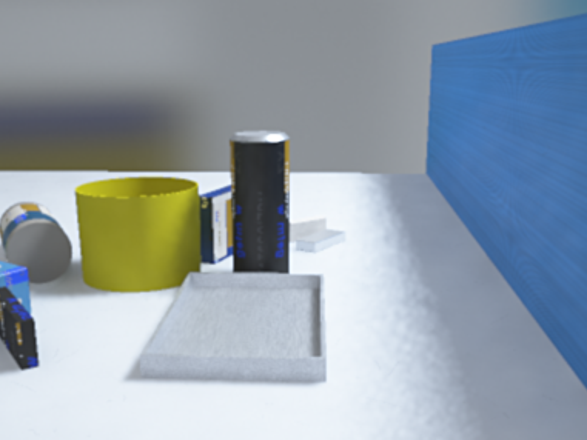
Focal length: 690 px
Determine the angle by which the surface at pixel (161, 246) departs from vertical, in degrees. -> 1°.
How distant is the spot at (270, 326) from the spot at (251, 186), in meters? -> 0.140 meters.
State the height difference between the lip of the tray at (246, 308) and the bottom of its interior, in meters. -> 0.012 meters.
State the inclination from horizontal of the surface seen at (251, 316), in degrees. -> 0°.
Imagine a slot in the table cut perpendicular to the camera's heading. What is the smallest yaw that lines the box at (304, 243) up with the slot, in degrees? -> 55°.
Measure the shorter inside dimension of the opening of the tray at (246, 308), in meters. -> 0.112 meters.
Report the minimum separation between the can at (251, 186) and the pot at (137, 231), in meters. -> 0.031 meters.
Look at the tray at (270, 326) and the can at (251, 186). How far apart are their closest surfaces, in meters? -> 0.011 meters.
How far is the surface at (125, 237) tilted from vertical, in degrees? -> 1°.
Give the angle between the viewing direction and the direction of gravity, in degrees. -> 77°.
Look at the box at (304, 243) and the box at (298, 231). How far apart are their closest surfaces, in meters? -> 0.007 meters.
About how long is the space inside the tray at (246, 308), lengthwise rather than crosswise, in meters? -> 0.173 meters.
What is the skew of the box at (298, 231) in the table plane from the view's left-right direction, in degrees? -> 37°.
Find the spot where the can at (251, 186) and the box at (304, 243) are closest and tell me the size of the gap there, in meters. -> 0.074 meters.
